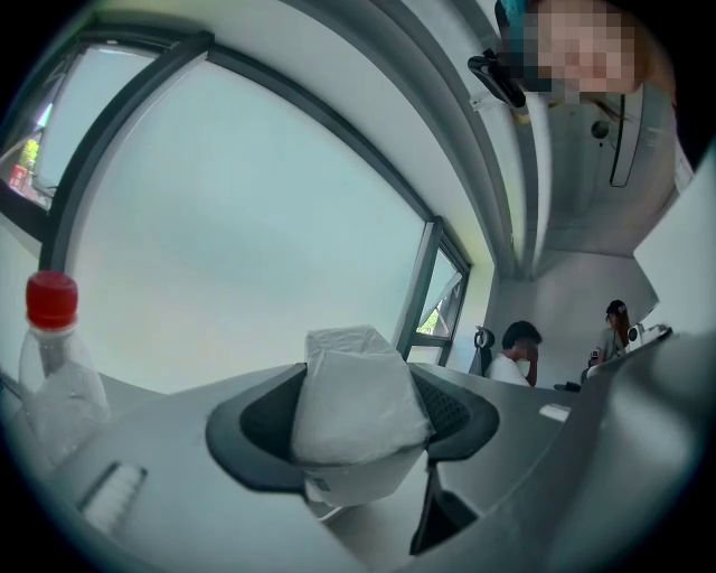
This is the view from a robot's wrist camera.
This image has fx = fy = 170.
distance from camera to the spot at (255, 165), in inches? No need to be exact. 19 inches
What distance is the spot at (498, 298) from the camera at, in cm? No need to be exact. 206 centimetres
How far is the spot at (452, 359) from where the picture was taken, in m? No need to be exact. 1.50 metres
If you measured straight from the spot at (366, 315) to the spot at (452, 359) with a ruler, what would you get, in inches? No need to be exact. 49 inches
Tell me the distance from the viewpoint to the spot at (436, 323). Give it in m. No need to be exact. 1.72 metres
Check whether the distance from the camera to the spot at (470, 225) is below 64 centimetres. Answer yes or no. No
